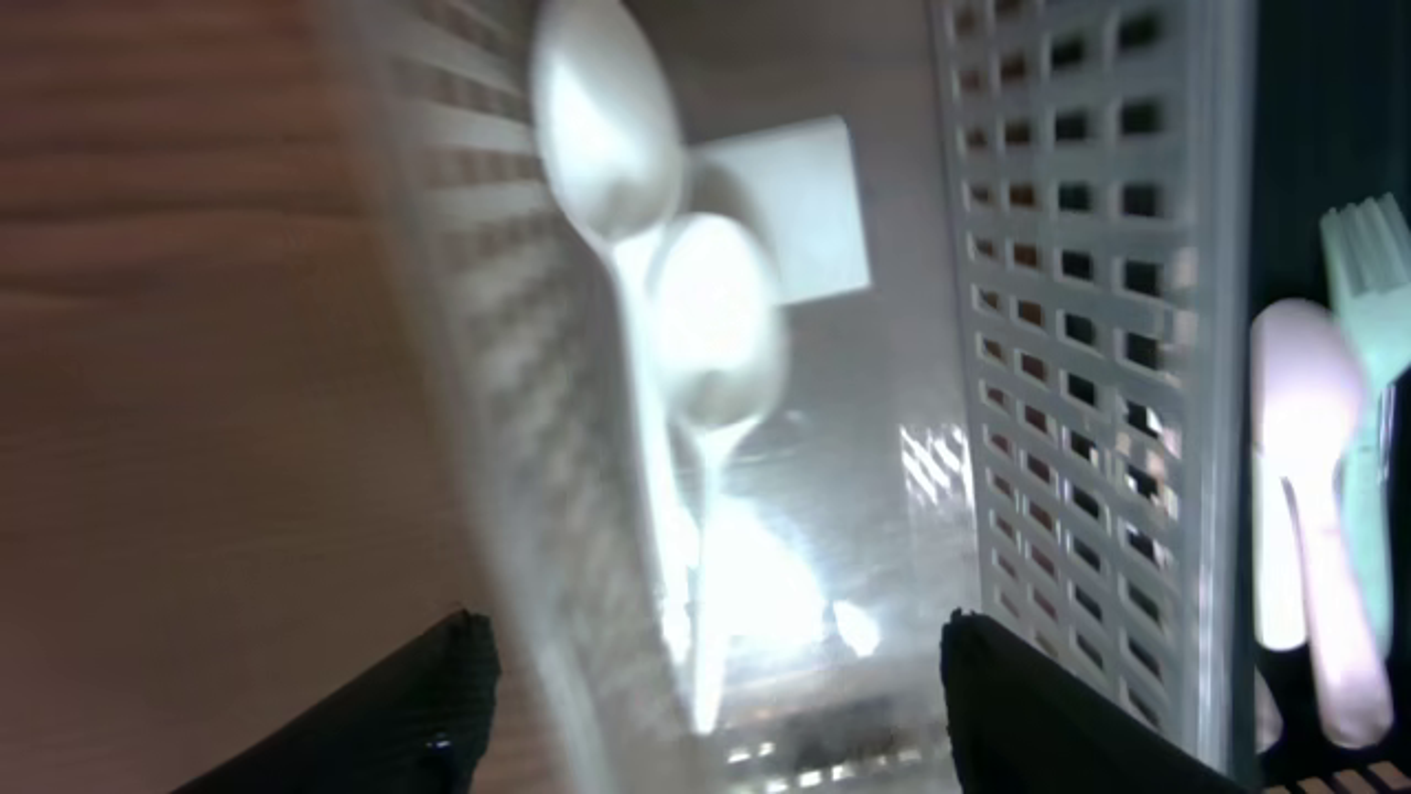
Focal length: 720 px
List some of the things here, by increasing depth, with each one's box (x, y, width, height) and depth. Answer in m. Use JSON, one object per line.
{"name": "white spoon", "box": [531, 0, 157, 611], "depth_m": 0.179}
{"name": "mint green fork", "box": [1321, 196, 90, 461], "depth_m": 0.194}
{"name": "white spoon", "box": [648, 214, 139, 520], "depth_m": 0.196}
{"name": "white spoon", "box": [1252, 300, 141, 448], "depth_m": 0.201}

